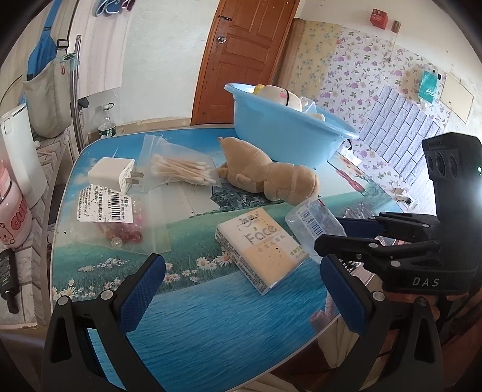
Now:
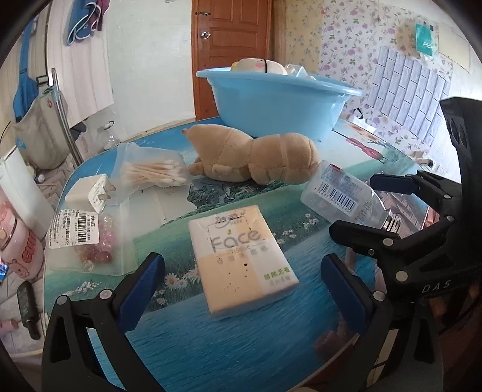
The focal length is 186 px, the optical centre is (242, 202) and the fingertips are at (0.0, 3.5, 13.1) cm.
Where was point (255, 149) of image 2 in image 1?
[272, 171]
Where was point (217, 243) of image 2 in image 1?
[251, 237]
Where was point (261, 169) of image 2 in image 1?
[273, 188]
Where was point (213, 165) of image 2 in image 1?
[237, 174]
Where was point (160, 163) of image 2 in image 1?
[192, 162]
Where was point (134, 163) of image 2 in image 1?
[165, 157]
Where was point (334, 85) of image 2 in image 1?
[338, 129]
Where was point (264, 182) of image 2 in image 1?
[272, 198]
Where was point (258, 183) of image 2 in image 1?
[266, 198]
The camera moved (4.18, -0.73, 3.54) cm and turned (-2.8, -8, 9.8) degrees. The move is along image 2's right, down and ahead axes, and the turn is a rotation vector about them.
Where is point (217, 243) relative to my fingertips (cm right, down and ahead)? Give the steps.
Same point in image 1: (251, 237)
Lens distortion: small
With the camera's turn undone = (251, 237) rotated by (2.8, 8, -9.8) degrees = (282, 224)
Disparity in x = 282 - 217 = 65 px
Pixels from centre = 282 - 242 = 40 px
Depth = (focal length * move right - pixels from centre * move ahead) / disparity = (186 * 4.18 - 40 * 3.54) / 65 = (777.48 - 141.6) / 65 = 635.88 / 65 = 9.8 cm
Right of the camera = (x - centre x) * depth / focal length = (217 - 242) * 9.8 / 186 = -1.3 cm
Down from the camera = (y - centre y) * depth / focal length = (243 - 202) * 9.8 / 186 = 2.2 cm
Offset = (right, down, depth) - fingertips = (-1.3, 2.2, 9.8) - (0.0, 3.5, 13.1) = (-1.3, -1.3, -3.3) cm
Would closing now pinch that exact spot? no
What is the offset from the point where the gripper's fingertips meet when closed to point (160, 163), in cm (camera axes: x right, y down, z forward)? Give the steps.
Same point in image 1: (192, 162)
Lens distortion: too large to triangulate
Depth by eye ≈ 15.3 cm
Right of the camera ≈ -7.3 cm
Down from the camera ≈ -3.5 cm
Offset = (right, down, depth) - fingertips = (-7.3, -3.5, 15.3) - (0.0, 3.5, 13.1) = (-7.3, -7.0, 2.2) cm
Would closing now pinch that exact spot? no
